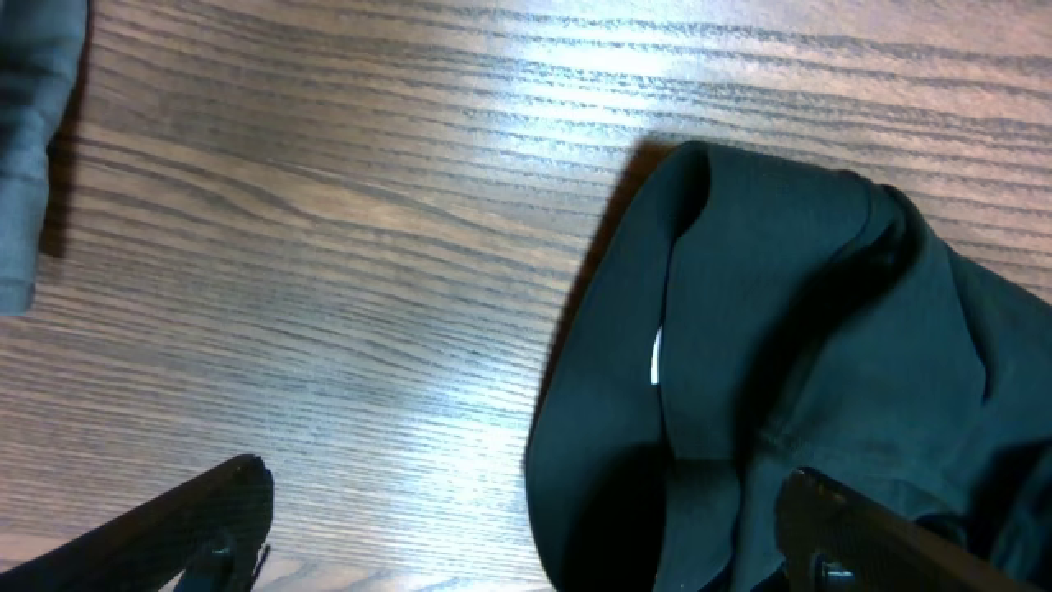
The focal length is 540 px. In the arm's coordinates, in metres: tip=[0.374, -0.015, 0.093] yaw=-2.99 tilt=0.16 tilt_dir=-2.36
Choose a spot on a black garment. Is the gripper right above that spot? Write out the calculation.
Black garment: at (857, 351)
Going straight down, the gripper lands at: (488, 292)
Offset right in the picture ≈ 0.134 m
Offset up in the picture ≈ -0.019 m
Picture right, in the arm's axes = (cos(yaw), sin(yaw)) = (cos(-2.99), sin(-2.99)) = (-0.989, -0.151)
Picture up, in the arm's axes = (-sin(yaw), cos(yaw)) = (0.151, -0.989)
Move = offset right · picture right + offset up · picture up = 0.134 · (-0.989, -0.151) + (-0.019) · (0.151, -0.989) = (-0.135, -0.001) m
Goal = tip + move = (0.374, -0.015) + (-0.135, -0.001) = (0.239, -0.016) m
Distance to move = √((-0.135)² + (-0.001)²) = 0.135 m
Lined up (within 0.02 m)? 0.135 ≥ 0.02, so no
